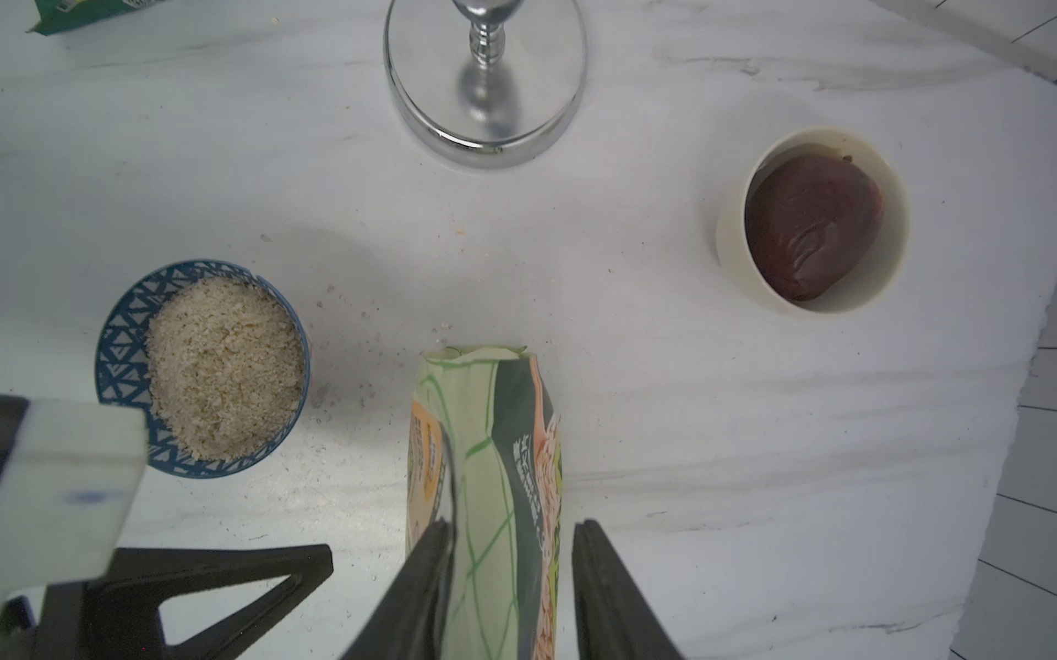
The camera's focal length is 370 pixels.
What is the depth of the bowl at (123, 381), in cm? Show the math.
Physical span ≈ 11.9 cm
Edge pixels: (138, 281), (272, 451)
Span in pixels = √((272 − 138)² + (451 − 281)²) = 216 px
Depth = focal length × physical span ÷ span in pixels = 370 × 11.9 ÷ 216 = 20.4 cm
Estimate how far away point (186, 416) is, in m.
0.21
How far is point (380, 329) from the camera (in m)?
0.28
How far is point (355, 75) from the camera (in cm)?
28.1
